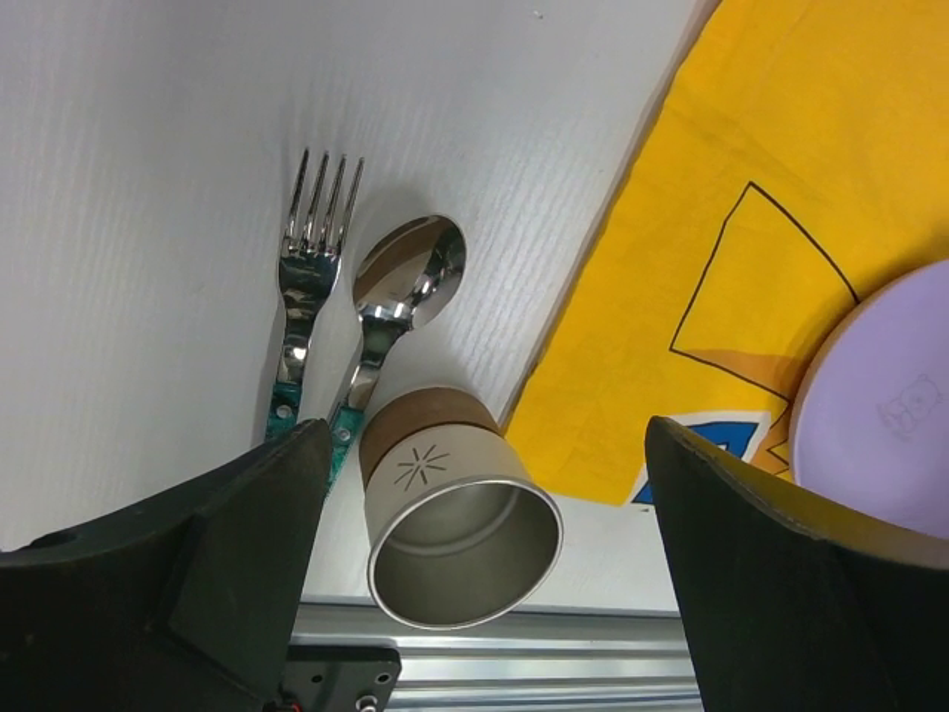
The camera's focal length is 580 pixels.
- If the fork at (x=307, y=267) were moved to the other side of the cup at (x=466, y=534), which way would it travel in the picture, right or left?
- right
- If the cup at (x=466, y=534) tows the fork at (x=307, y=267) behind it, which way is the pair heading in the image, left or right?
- right
